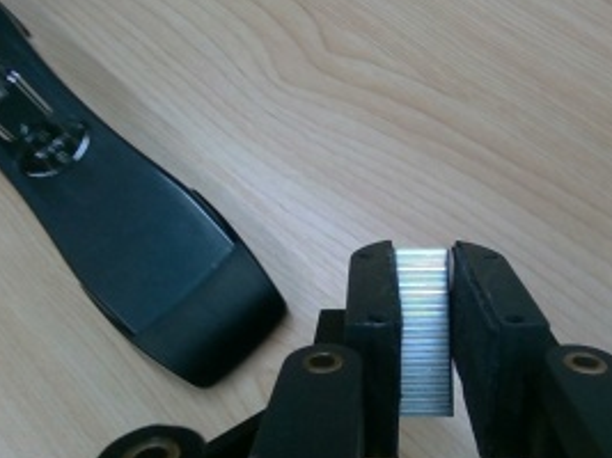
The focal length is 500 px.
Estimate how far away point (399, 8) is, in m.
0.232
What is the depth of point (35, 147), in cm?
18.4
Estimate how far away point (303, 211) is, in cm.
19.1
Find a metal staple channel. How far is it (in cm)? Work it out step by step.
Location: (422, 262)
Edge pixels: (422, 249), (427, 414)
Apparent size = √((427 - 422)² + (414 - 249)²) = 165 px
True size ≈ 3.4 cm
Distance = focal length × true size / apparent size = 500 × 3.4 / 165 = 10.3 cm
